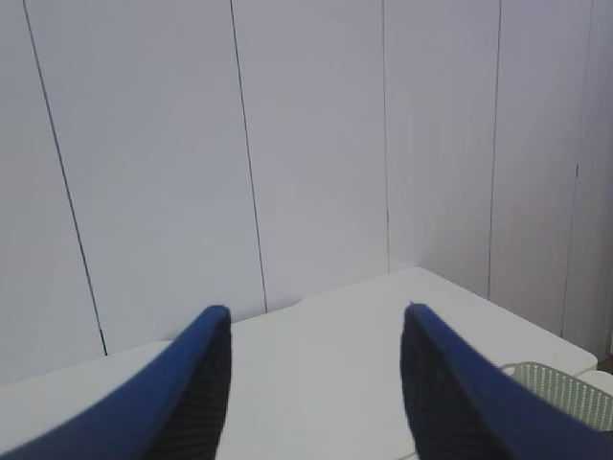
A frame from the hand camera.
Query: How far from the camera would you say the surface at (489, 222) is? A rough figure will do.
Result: about 61 in
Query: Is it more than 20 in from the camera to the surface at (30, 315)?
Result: yes
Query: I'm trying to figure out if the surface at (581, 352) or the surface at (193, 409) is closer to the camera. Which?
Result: the surface at (193, 409)
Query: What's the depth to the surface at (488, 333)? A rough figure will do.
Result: about 43 in
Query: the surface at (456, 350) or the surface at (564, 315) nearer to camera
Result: the surface at (456, 350)
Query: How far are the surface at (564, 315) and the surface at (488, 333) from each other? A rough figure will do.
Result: about 37 in
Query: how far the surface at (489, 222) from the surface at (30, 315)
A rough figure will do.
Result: about 52 in
